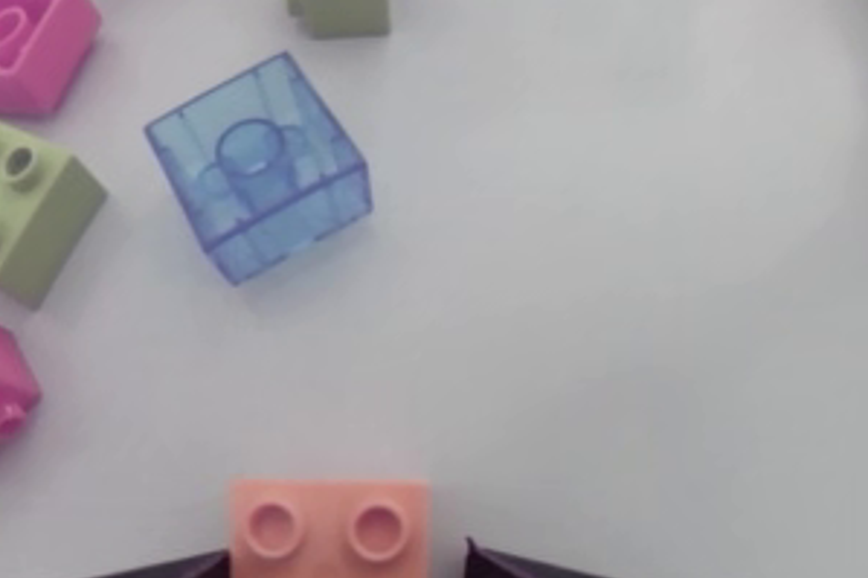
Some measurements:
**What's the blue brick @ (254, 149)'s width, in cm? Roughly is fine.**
roughly 3 cm

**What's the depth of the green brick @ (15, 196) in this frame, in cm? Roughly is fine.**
About 12 cm.

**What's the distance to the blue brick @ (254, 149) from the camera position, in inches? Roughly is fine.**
4 in or so.

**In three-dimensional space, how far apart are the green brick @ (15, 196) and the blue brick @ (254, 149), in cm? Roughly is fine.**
That's roughly 5 cm.

